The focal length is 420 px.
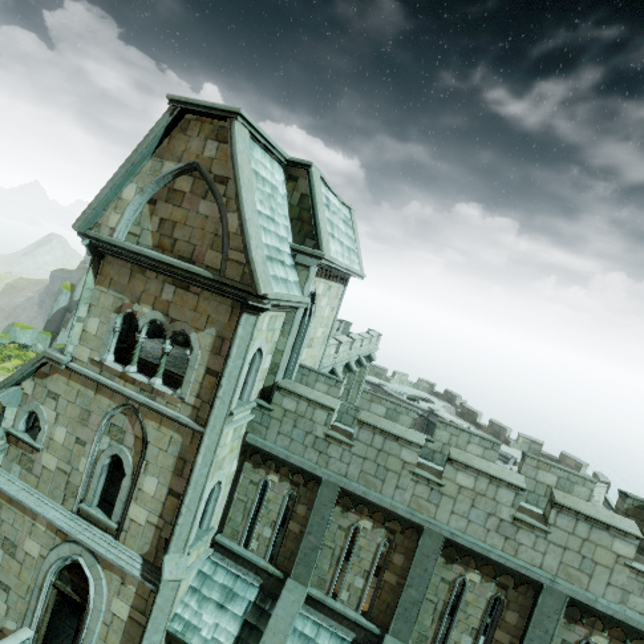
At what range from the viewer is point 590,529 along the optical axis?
37.5 ft

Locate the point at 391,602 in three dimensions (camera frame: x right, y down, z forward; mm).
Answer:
(2021, 8202, 13155)

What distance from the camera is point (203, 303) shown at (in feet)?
39.7

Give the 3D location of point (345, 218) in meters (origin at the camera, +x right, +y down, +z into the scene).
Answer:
(1.03, -4.60, 18.39)

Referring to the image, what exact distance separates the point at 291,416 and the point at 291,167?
27.3 ft

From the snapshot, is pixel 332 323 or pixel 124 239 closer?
pixel 124 239

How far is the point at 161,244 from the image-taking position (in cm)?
1246

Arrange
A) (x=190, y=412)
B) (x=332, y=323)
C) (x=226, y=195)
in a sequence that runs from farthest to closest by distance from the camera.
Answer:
(x=332, y=323)
(x=190, y=412)
(x=226, y=195)

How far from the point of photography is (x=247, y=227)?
10.9m

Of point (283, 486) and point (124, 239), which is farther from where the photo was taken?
point (283, 486)

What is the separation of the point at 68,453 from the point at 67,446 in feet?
0.68

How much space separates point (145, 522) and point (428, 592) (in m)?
8.42

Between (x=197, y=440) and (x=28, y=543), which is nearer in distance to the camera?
(x=197, y=440)

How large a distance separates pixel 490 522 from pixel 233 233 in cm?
1062

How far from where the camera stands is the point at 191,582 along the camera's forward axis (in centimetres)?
1430

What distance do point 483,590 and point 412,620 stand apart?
7.29 feet

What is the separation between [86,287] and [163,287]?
2.77m

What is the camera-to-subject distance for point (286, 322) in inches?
558

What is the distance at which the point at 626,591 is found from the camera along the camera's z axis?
36.9ft

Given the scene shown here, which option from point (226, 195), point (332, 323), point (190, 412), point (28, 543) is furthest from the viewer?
point (332, 323)

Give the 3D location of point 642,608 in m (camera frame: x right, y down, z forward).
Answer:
(7.92, 7.05, 11.15)

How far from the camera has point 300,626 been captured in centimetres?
1357

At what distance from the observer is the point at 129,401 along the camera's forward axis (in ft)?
42.1
